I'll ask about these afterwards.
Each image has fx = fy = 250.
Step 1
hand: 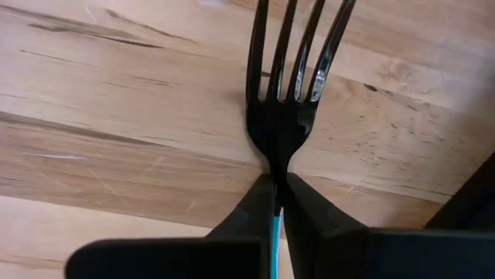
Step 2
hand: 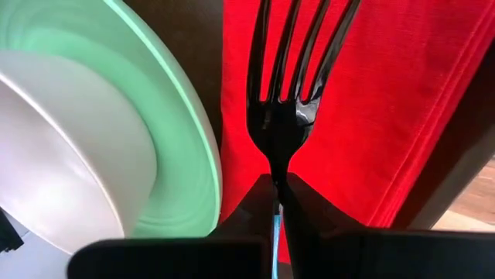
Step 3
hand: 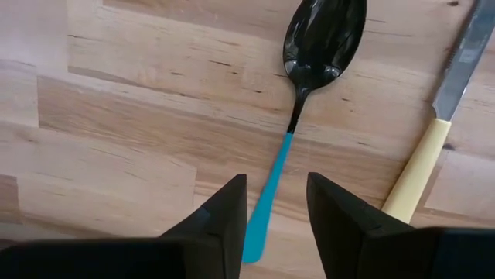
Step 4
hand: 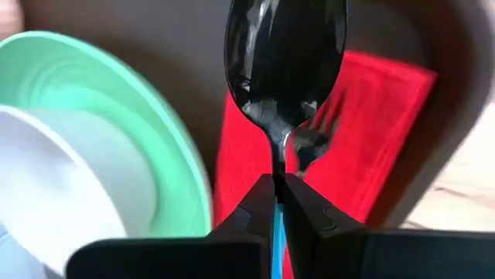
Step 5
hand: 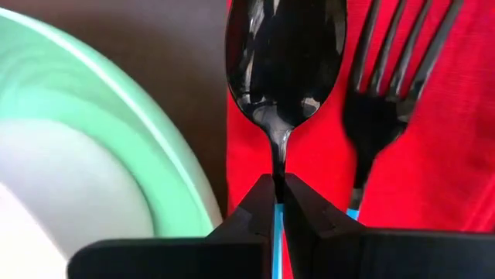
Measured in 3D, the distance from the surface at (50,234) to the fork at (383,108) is 5.6 inches.
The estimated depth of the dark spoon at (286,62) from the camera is 3.5 inches.
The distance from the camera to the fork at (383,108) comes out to 3.8 inches.
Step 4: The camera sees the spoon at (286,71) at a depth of 3.5 inches.
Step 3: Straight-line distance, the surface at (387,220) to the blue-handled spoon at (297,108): 4.4 inches.
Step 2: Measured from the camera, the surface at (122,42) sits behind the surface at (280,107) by 2.7 inches.
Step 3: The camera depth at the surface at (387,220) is 2.5 inches.
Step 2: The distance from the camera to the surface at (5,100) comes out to 7.5 inches.
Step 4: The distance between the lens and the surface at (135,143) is 8.7 inches.
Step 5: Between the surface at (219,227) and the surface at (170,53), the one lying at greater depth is the surface at (170,53).
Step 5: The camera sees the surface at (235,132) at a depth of 5.1 inches.
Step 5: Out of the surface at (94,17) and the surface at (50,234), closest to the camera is the surface at (50,234).
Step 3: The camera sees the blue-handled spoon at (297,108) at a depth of 6.6 inches.
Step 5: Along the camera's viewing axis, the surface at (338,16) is 3.3 inches out.
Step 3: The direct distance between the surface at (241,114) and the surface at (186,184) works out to 2.7 inches.
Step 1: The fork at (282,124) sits 3.7 inches from the camera.
